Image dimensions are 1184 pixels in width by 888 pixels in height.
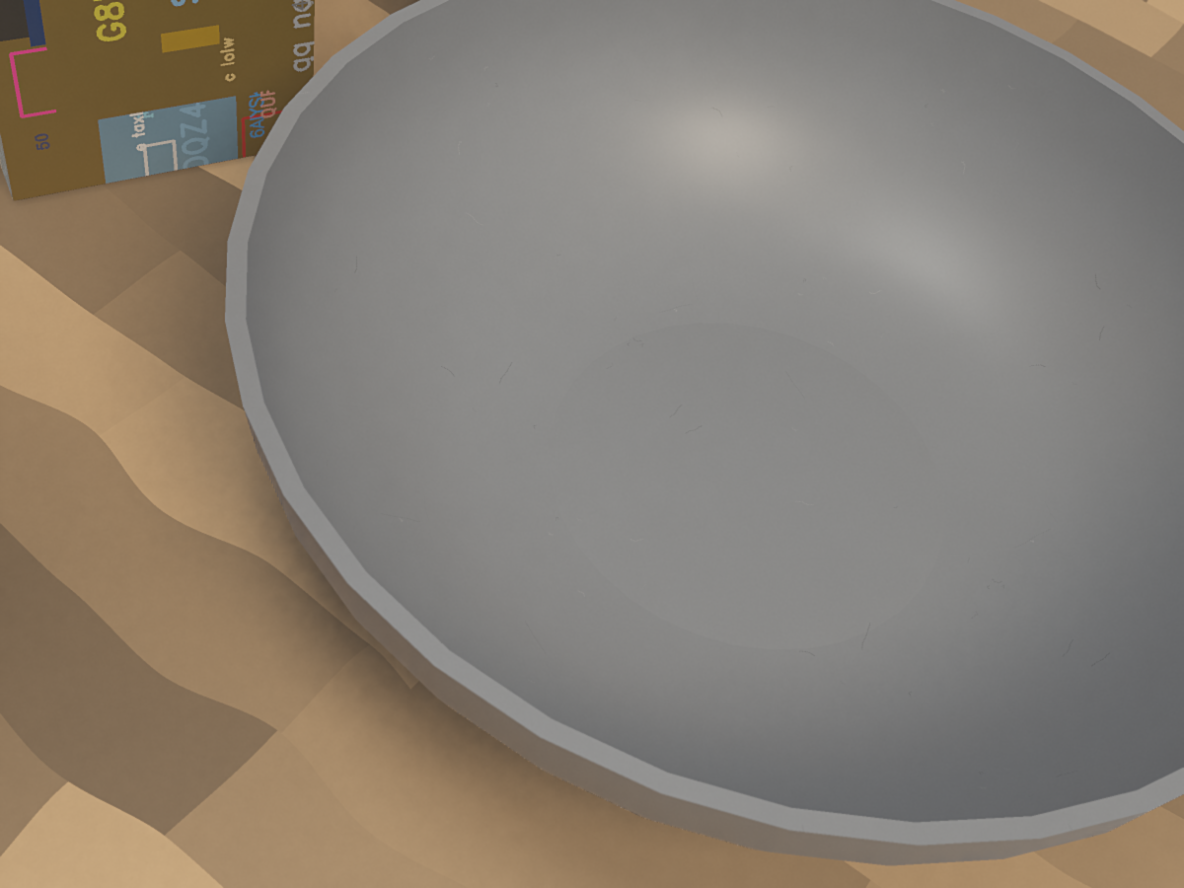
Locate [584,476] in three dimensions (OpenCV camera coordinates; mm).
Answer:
(-1, 6, 276)

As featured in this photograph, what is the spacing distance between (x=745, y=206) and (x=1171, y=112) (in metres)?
0.137

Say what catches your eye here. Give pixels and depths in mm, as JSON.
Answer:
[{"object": "bowl", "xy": [743, 407], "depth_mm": 292}]

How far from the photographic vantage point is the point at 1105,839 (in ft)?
0.824

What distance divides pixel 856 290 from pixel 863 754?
0.358 ft

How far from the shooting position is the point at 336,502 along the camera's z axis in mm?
236

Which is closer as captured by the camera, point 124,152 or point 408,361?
point 408,361

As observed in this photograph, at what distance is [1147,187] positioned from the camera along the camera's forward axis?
0.961 ft

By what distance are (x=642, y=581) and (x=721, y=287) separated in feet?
0.247

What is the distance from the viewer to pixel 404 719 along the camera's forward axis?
0.802 feet

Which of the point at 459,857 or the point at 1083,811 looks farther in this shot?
the point at 459,857

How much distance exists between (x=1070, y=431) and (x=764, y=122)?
0.089 metres

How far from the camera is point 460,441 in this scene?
27.3 centimetres

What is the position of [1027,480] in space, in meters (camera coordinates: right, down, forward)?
(0.084, 0.007, 0.289)

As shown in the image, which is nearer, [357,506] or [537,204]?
[357,506]

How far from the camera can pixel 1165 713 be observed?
0.769 ft

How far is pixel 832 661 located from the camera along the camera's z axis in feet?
0.850

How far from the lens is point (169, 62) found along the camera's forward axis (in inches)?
11.44
